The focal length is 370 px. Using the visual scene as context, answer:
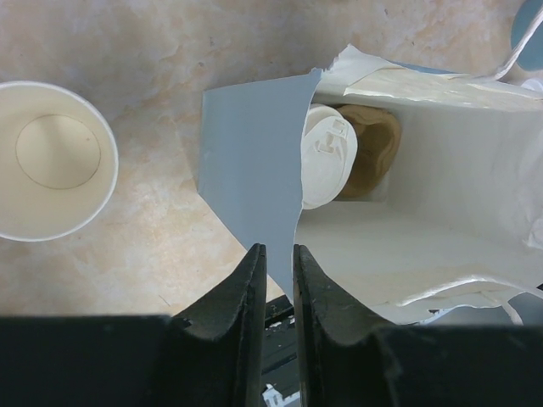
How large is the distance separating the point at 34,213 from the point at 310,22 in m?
0.336

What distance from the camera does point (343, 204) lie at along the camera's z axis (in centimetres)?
43.8

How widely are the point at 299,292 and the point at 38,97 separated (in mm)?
223

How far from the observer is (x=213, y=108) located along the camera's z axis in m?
0.332

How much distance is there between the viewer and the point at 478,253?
0.275 metres

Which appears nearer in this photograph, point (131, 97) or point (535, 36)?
point (131, 97)

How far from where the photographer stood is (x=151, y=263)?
1.325 feet

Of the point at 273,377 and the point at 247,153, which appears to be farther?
the point at 273,377

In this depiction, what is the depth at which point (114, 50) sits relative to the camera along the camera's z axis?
0.348 meters

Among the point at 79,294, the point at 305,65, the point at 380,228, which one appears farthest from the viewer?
the point at 305,65

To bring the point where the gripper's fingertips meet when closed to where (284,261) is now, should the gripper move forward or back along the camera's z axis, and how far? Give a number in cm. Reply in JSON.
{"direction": "forward", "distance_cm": 2.3}

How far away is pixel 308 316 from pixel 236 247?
361 mm

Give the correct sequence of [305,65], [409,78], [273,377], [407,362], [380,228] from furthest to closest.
[273,377], [305,65], [380,228], [409,78], [407,362]

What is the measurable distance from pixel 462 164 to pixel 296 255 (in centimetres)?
26.2

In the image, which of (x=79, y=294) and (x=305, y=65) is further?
(x=305, y=65)

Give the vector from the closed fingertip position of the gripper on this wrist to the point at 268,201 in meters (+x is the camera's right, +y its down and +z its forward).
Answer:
(-0.005, -0.020, 0.042)

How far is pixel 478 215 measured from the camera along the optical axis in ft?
1.009

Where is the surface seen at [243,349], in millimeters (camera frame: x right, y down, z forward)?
(-5, 25, 62)

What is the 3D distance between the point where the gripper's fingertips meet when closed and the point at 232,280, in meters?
0.049

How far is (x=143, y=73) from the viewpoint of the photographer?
0.361 metres

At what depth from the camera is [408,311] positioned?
8.00 inches

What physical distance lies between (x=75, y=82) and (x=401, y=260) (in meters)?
0.327

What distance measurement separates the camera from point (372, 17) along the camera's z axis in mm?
439

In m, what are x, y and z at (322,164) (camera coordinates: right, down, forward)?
(0.044, -0.033, 0.315)

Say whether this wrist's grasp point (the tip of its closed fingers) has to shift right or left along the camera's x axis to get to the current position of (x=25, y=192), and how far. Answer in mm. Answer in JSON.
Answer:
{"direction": "left", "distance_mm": 185}

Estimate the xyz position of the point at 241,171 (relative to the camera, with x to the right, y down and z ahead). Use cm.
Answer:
(-1.9, -2.0, 23.7)

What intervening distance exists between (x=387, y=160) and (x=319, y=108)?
145 mm
